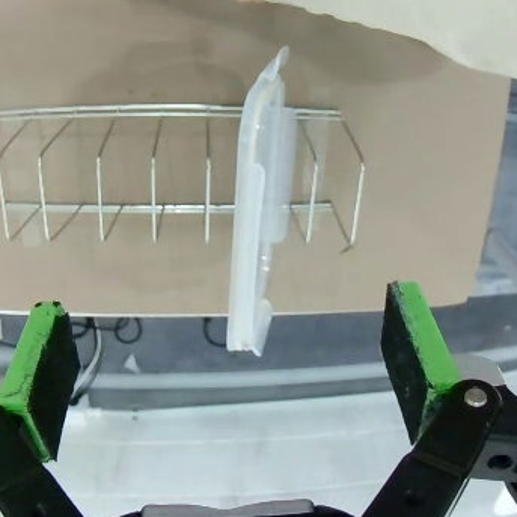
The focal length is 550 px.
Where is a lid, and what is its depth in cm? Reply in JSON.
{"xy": [266, 137], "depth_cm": 31.1}
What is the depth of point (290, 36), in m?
0.431
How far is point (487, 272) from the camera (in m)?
1.554
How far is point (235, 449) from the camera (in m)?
1.509
